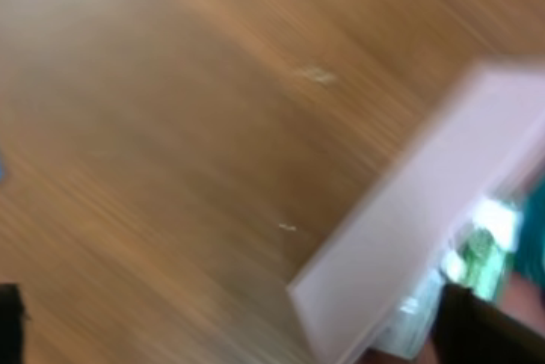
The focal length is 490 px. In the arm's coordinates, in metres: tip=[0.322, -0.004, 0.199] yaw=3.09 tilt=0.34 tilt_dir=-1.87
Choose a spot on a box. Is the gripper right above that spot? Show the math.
Box: pixel (527, 115)
Where the gripper would land: (201, 143)
Error right in the image ≈ 0.169 m
Error up in the image ≈ 0.024 m
Image right, in the arm's axes = (cos(yaw), sin(yaw)) = (cos(3.09), sin(3.09)) = (-0.999, 0.052)
Image up, in the arm's axes = (-sin(yaw), cos(yaw)) = (-0.052, -0.999)
Move = error right · image right + error up · image up = 0.169 · (-0.999, 0.052) + 0.024 · (-0.052, -0.999) = (-0.170, -0.015) m
New position = tip + move = (0.322, -0.004) + (-0.170, -0.015) = (0.152, -0.019) m
Length of the move = √((-0.170)² + (-0.015)²) = 0.171 m
Lined up (within 0.02 m)? 0.171 ≥ 0.02, so no
